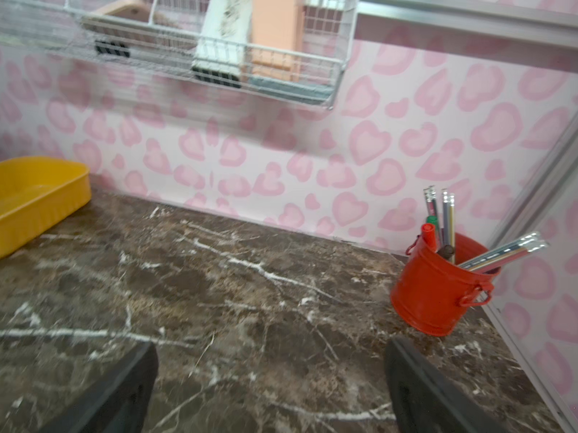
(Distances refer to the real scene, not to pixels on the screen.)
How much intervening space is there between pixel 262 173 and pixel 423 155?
0.995 feet

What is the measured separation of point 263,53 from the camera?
266 millimetres

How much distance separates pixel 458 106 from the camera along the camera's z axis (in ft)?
1.40

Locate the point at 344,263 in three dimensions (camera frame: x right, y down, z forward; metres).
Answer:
(0.101, 0.082, 0.463)

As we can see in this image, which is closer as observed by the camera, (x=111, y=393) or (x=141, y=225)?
(x=111, y=393)

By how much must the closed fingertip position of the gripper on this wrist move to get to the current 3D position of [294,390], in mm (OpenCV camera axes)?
(13, 129, 175)

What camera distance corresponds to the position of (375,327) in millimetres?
361

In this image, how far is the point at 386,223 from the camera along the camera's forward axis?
53.4cm

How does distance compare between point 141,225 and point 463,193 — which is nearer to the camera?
point 141,225

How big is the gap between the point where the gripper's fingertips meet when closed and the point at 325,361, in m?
0.25

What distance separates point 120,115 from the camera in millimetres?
481

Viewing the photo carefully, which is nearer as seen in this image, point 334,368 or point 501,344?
point 334,368

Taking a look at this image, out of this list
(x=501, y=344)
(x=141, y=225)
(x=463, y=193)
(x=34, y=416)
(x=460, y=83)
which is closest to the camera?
(x=34, y=416)

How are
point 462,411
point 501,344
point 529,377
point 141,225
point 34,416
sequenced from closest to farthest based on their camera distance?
1. point 462,411
2. point 34,416
3. point 529,377
4. point 501,344
5. point 141,225

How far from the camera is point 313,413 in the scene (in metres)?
0.26

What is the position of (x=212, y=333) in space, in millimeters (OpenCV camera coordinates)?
(-98, 140, 301)

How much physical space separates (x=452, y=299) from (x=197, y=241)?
39.9 cm

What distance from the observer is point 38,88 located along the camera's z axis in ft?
1.55

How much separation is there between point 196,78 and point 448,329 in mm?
478

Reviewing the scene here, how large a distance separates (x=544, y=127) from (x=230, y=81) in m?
0.50

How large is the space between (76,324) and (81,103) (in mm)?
443

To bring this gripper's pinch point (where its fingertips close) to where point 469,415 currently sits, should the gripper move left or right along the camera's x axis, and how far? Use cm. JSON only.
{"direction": "right", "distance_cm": 4.9}

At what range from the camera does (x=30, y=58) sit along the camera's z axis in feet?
1.47

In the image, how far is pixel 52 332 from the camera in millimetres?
261

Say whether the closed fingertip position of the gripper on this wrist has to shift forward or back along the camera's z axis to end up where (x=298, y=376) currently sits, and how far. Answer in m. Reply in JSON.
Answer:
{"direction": "forward", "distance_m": 0.187}

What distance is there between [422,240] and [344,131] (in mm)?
222

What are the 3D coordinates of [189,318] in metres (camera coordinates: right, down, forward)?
(-0.133, 0.126, 0.312)
